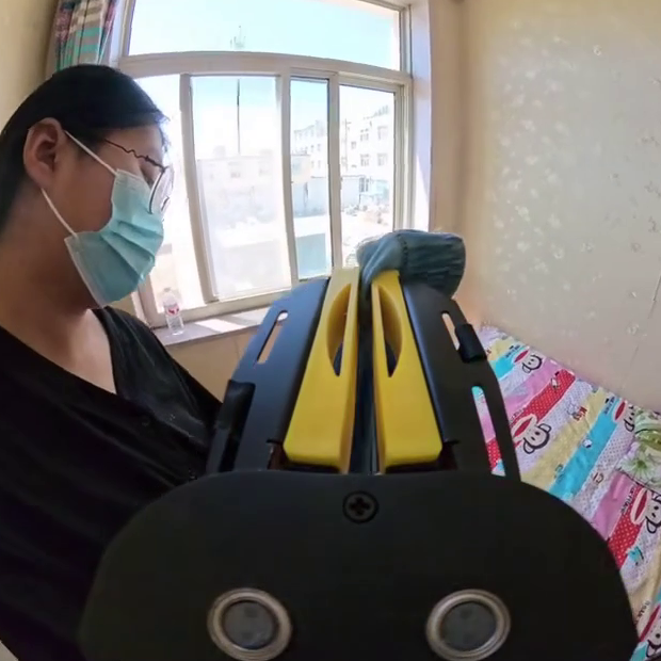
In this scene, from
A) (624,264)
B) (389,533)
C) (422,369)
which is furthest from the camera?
(624,264)

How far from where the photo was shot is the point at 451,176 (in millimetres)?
1801

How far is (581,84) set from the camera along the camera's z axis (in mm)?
815

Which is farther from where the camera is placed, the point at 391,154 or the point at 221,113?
the point at 391,154

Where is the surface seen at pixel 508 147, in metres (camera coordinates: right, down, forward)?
(1.105, -1.106, 1.396)

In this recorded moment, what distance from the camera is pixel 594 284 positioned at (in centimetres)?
119.5

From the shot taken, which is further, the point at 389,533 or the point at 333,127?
the point at 333,127

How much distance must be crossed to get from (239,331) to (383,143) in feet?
5.42

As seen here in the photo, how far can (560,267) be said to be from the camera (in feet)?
4.46

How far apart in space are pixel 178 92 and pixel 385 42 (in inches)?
58.50

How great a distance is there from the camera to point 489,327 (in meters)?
1.92

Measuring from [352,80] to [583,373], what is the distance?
2411 millimetres

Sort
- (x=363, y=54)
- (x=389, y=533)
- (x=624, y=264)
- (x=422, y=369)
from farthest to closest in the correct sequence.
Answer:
(x=363, y=54), (x=624, y=264), (x=422, y=369), (x=389, y=533)

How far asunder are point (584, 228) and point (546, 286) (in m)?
0.42

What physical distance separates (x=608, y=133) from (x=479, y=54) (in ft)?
3.52

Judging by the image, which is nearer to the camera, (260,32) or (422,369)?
(422,369)

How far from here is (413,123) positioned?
1727 mm

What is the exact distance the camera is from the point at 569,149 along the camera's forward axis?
3.475ft

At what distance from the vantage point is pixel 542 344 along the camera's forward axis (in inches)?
62.33

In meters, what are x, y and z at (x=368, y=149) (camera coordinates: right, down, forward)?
(0.257, -1.286, 1.856)

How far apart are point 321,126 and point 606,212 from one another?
180.4cm

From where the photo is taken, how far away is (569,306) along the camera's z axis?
1364 millimetres

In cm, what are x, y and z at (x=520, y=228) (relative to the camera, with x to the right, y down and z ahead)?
(118.0, -59.6, 152.1)
